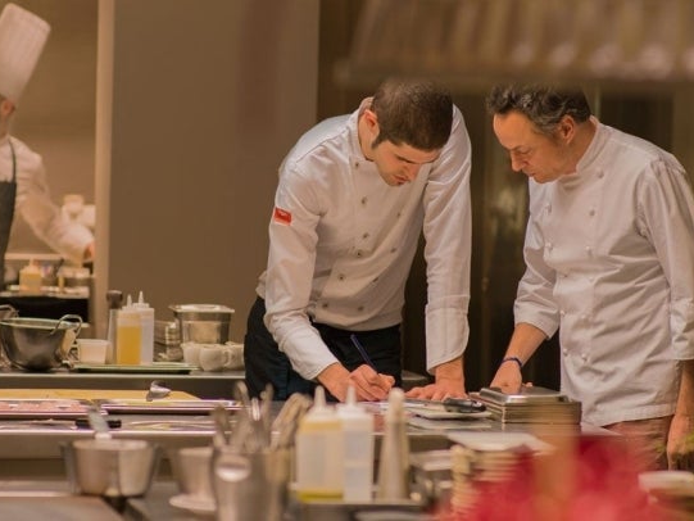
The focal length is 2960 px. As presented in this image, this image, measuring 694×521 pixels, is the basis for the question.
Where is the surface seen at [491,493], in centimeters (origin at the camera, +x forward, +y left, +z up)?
(366, -18, -29)

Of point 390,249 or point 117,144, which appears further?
point 117,144

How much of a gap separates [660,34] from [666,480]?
754 mm

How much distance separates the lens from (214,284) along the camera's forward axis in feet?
35.4

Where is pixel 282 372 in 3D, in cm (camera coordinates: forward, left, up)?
(721, 16, -27)

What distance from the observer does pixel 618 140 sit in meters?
6.29

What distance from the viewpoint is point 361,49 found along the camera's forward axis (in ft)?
11.5

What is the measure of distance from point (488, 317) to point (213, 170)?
4.05ft

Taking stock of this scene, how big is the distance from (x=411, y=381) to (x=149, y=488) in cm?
356

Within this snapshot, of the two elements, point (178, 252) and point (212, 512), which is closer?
point (212, 512)

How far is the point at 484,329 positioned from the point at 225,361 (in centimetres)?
320

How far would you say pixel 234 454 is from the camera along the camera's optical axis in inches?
153

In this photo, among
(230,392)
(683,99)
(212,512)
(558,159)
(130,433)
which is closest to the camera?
(212,512)

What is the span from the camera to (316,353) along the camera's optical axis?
257 inches

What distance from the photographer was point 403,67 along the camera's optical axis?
11.6ft

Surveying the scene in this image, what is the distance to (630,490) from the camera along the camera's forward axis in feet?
12.0

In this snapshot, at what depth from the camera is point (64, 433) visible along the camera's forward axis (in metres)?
5.35

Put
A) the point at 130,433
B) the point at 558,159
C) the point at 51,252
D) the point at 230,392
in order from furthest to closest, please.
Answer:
the point at 51,252 → the point at 230,392 → the point at 558,159 → the point at 130,433

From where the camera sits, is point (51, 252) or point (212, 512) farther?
point (51, 252)

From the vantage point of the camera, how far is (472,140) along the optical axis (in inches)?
450

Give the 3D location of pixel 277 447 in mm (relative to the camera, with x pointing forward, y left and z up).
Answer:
(4049, 95, -255)

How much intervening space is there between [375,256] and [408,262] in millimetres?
225

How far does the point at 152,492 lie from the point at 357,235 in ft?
8.21
